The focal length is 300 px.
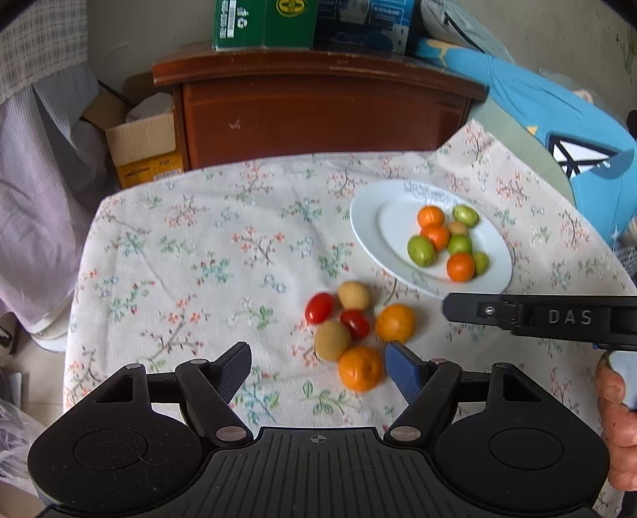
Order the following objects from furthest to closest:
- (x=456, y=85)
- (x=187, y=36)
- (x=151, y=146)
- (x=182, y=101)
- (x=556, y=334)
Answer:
1. (x=187, y=36)
2. (x=151, y=146)
3. (x=456, y=85)
4. (x=182, y=101)
5. (x=556, y=334)

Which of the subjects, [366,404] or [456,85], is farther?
[456,85]

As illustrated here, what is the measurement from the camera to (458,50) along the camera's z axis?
39.2 cm

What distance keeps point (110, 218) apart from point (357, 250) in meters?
0.295

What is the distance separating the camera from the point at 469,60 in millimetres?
374

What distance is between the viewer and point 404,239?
0.315m

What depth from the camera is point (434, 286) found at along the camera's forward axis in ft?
0.861

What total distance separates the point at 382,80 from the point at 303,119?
0.121 metres

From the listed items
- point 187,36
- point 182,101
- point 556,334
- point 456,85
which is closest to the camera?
point 556,334

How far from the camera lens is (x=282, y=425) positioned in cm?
18.2

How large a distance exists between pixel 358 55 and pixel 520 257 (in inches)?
13.02

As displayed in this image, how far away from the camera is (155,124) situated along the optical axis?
1.247 ft

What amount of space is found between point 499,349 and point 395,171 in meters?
0.299

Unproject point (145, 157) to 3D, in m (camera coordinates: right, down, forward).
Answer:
(-0.294, -0.199, 0.411)

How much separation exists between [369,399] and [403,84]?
0.392m

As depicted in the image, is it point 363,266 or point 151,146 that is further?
point 151,146

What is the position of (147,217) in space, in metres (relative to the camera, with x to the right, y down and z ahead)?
(-0.202, -0.068, 0.303)

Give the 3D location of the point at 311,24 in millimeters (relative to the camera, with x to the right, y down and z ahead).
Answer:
(-10, -279, 244)

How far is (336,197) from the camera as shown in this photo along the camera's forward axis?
359 millimetres

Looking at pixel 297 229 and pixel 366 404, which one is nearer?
pixel 366 404

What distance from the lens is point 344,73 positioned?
0.299m

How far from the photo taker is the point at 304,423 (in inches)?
7.28

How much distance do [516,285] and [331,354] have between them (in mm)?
236
